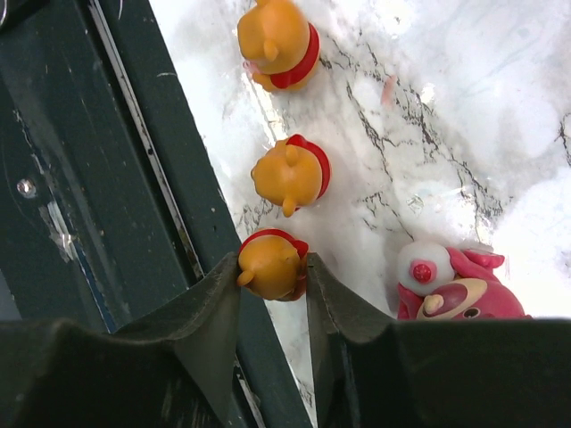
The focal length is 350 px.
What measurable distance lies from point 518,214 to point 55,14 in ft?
0.827

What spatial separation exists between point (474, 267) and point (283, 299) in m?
0.077

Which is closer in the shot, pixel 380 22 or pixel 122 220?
pixel 380 22

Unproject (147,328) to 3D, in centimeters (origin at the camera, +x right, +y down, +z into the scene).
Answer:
(-2.9, 2.3, 7.2)

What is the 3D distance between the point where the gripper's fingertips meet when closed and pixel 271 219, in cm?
3.1

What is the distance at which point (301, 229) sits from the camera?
0.171 m

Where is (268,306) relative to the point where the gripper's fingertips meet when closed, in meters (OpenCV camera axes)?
(-0.004, 0.027, 0.033)

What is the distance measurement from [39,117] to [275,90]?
0.142m

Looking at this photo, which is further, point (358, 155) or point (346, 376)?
point (358, 155)

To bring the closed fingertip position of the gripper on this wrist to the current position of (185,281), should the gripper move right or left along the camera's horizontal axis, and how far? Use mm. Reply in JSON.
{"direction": "left", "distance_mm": 51}

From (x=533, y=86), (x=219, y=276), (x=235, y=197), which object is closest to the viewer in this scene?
(x=219, y=276)

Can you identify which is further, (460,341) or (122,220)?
(122,220)

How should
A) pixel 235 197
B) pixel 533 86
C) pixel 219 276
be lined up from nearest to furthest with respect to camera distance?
pixel 219 276 < pixel 533 86 < pixel 235 197

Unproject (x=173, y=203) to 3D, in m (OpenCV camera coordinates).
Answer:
(-0.062, -0.007, 0.190)

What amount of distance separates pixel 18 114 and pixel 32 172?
3.4cm

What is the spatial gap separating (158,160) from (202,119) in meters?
0.035

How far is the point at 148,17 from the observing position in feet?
0.579

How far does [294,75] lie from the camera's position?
0.464 feet

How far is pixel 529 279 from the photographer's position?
0.148 meters

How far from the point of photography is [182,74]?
0.576ft

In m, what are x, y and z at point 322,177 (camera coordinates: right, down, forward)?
(0.014, -0.015, 0.138)

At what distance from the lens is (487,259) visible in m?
0.140

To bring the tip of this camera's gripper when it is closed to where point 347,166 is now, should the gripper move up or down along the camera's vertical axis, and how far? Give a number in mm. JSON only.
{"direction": "up", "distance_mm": 42}

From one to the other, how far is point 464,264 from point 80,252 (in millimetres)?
203

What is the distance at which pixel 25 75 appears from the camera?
19.7cm

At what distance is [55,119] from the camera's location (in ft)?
0.647

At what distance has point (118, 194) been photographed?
19.5cm
